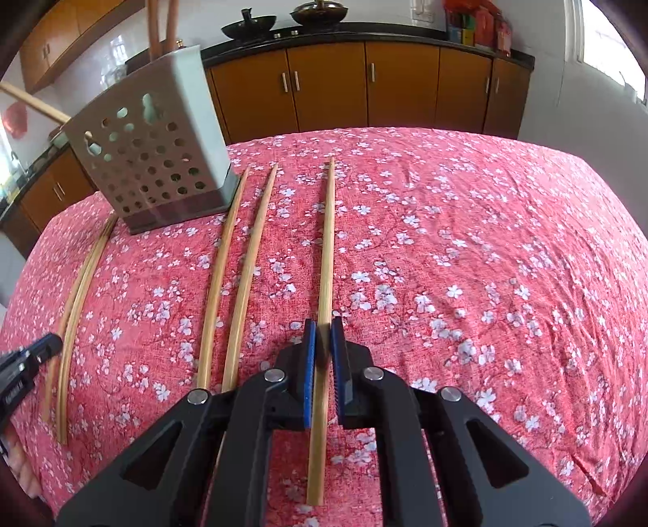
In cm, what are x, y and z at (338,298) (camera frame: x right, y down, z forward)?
(0.9, 2.0, 14.4)

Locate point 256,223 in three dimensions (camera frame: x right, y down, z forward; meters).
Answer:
(-0.051, -0.030, 0.186)

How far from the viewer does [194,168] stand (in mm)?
172

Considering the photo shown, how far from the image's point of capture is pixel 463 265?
15.0 cm

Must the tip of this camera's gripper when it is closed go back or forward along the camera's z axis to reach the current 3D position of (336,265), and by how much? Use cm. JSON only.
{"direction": "forward", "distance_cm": 3.0}

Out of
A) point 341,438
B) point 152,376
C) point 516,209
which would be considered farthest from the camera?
point 516,209

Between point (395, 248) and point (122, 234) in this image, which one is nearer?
point (395, 248)

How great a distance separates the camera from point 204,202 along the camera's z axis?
0.198 m

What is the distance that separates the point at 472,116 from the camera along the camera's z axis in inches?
45.73

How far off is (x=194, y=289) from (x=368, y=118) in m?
1.368

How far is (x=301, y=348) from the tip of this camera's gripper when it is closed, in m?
0.034

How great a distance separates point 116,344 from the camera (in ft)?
0.429

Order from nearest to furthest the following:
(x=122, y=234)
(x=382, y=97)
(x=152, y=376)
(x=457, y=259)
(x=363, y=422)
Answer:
(x=363, y=422)
(x=152, y=376)
(x=457, y=259)
(x=122, y=234)
(x=382, y=97)

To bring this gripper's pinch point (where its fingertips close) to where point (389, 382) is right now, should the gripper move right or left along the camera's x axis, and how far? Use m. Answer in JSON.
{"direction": "right", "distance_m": 0.020}

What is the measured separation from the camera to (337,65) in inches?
37.25

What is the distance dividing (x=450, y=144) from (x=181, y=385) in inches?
14.21

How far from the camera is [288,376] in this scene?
0.079 m

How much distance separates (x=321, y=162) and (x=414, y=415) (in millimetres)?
236

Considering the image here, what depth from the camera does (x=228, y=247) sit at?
0.175 meters

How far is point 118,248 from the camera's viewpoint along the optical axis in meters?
0.199

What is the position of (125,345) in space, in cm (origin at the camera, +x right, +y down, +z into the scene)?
(-14.2, 5.9, 13.0)

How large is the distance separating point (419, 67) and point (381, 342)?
143.1cm

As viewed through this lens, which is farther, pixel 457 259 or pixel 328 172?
pixel 328 172

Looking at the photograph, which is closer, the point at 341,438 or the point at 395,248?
the point at 341,438

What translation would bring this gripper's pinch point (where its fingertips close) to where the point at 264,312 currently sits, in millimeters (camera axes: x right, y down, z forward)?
(-36, -8, 13)

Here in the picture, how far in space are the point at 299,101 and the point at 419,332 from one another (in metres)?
1.304

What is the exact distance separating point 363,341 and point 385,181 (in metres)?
0.150
